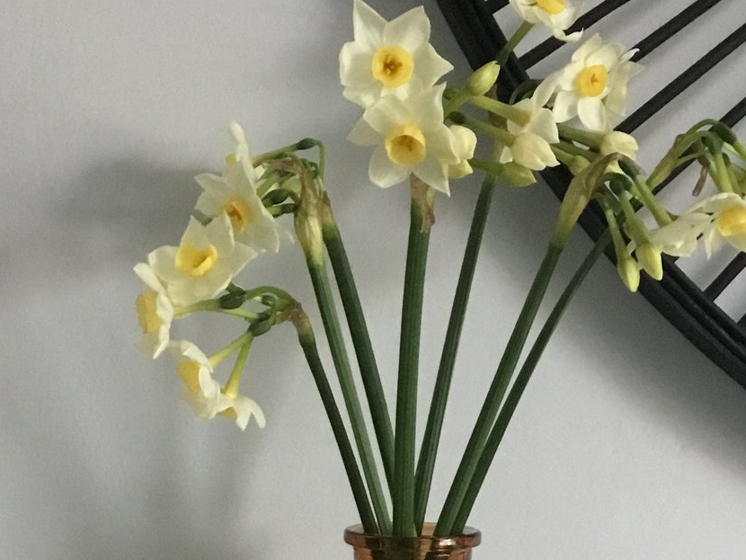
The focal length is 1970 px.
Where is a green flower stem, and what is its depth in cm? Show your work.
Pixel: (411, 360)
Edges: (400, 533), (414, 176)
Size in the image = √((414 - 400)² + (533 - 176)²) = 357 px
Actual size ≈ 11.9 cm
Depth = focal length × actual size / size in the image = 1970 × 11.9 / 357 = 65.7 cm
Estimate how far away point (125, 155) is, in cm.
71.7
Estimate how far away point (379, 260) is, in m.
0.717
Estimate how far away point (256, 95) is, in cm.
71.3
